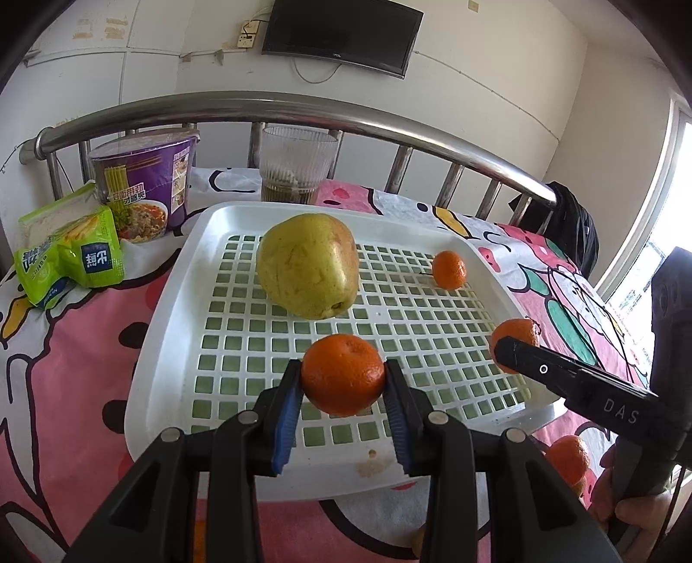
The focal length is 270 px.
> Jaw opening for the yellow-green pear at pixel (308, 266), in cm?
About 6.7 centimeters
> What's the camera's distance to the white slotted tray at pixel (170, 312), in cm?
About 13.5 centimeters
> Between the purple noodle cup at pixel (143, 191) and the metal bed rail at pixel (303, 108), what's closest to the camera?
The purple noodle cup
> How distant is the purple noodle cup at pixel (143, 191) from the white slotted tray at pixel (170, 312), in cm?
About 14.5 centimeters
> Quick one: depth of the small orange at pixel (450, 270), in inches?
About 9.4 inches
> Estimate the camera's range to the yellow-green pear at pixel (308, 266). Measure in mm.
About 152 millimeters
